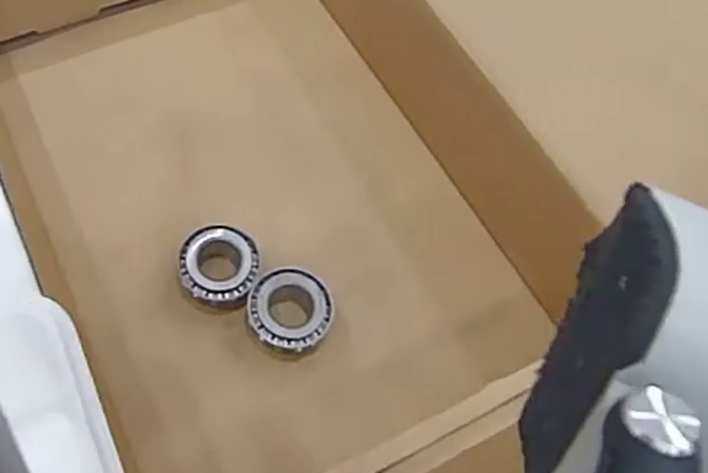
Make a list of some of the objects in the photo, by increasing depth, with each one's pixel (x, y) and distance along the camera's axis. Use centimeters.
- metal roller bearing: [306, 285]; 31.0 cm
- metal roller bearing: [218, 264]; 32.7 cm

